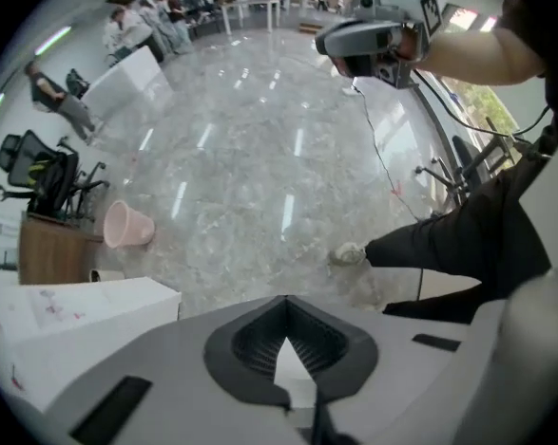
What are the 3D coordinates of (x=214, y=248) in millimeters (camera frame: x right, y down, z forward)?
(-381, 149, 797)

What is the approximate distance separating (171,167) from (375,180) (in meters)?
1.505

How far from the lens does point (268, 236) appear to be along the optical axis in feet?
2.642

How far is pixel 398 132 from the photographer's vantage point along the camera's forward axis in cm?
104.1

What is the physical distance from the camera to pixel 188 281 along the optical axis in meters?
0.760

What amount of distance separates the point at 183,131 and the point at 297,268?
139.3cm

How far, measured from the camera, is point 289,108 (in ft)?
3.360

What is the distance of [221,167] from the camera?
35.24 inches

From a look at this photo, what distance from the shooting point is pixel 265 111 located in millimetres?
1012

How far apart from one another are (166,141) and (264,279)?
1.363m

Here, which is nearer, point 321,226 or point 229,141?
point 321,226

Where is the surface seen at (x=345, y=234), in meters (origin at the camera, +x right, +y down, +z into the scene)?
(0.400, 0.073, 0.807)

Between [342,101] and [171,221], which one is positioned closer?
[171,221]

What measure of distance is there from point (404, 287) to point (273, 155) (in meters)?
1.245

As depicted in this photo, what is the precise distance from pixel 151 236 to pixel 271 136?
1100 millimetres

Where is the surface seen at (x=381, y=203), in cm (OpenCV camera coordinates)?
(70.8, -13.7, 85.5)

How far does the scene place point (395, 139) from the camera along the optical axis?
101.2cm

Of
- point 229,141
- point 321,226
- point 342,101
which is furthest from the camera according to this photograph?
point 342,101

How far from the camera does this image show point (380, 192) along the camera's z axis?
2.866 ft

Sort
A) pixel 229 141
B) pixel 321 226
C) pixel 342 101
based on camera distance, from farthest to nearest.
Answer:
pixel 342 101 → pixel 229 141 → pixel 321 226

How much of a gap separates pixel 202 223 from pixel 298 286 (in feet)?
2.245

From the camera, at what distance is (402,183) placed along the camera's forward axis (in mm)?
899
